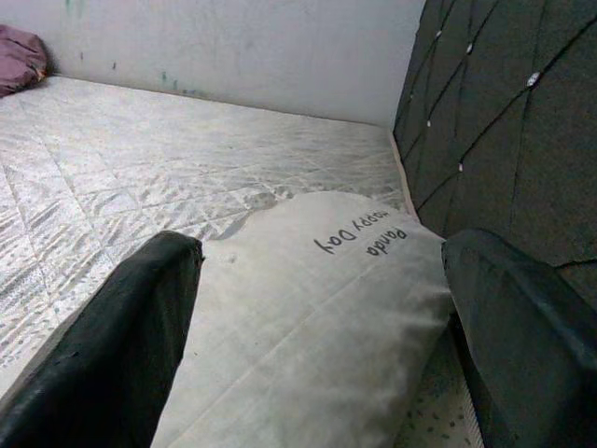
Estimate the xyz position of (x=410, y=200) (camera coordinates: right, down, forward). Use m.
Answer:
(0.271, -0.050, 0.922)

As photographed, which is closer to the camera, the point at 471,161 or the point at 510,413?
the point at 510,413

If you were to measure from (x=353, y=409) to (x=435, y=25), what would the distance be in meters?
0.972

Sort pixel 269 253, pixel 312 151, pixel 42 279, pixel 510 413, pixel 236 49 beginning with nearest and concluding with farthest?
1. pixel 510 413
2. pixel 269 253
3. pixel 42 279
4. pixel 312 151
5. pixel 236 49

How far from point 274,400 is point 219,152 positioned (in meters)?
0.815

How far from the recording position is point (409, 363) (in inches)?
15.22

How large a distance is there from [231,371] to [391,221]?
0.310 meters

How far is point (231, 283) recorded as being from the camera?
388mm

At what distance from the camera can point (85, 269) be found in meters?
0.611

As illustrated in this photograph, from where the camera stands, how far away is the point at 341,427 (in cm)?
30.2

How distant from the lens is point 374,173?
102.4 centimetres

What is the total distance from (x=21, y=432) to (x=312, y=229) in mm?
437

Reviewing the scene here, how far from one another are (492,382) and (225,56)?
139.5 centimetres

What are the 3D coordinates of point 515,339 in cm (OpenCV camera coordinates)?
(4.2, 2.3, 7.4)

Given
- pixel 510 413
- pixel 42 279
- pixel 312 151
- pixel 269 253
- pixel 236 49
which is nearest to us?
pixel 510 413

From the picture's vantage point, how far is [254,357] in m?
0.321

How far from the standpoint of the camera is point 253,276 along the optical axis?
0.396 meters

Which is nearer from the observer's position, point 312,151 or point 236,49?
point 312,151

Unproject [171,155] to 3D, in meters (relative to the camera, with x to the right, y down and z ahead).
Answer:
(-0.325, -0.167, 0.978)

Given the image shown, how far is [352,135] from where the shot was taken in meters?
1.232

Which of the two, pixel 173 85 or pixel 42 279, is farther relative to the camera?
pixel 173 85

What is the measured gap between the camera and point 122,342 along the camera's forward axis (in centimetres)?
6.0

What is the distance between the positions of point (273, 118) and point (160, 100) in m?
0.397
